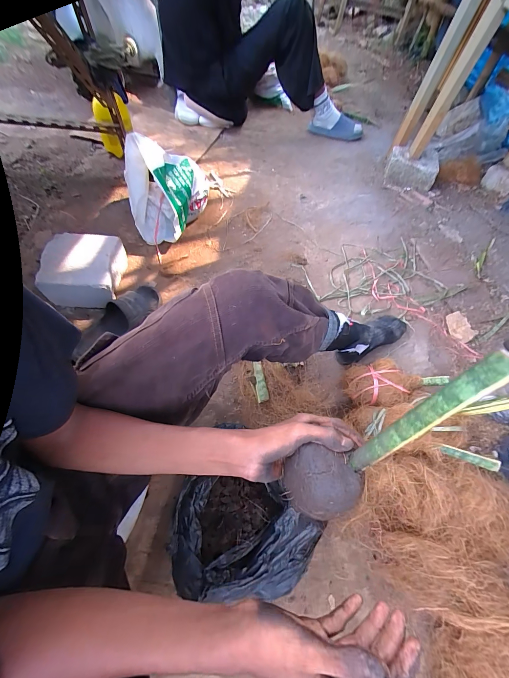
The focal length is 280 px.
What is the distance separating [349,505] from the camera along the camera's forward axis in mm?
290

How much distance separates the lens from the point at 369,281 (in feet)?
2.992

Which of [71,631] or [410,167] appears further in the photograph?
[410,167]

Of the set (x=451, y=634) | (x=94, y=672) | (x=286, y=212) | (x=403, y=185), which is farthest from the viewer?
(x=403, y=185)

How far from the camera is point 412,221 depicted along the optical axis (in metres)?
1.111

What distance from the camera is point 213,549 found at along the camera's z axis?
1.642ft

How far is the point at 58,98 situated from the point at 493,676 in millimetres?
2401

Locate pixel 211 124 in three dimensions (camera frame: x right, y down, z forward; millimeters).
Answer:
(-213, -1059, 1378)

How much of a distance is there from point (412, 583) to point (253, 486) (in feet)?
1.016

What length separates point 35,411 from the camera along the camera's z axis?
298mm

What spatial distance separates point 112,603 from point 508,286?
126.1cm

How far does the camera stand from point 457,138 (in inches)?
55.66

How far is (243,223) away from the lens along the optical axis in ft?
3.396

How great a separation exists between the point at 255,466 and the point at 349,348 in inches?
17.76

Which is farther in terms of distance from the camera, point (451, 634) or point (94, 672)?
point (451, 634)

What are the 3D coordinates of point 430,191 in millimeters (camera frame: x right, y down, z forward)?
(750, -629, 1193)

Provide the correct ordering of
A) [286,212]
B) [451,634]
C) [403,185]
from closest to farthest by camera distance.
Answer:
[451,634]
[286,212]
[403,185]

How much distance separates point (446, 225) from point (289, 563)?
4.115 feet

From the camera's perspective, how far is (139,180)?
883 mm

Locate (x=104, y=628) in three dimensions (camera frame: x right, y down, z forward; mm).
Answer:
(-144, 278, 268)

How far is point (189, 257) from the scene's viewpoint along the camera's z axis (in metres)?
0.928

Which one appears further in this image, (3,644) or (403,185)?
(403,185)
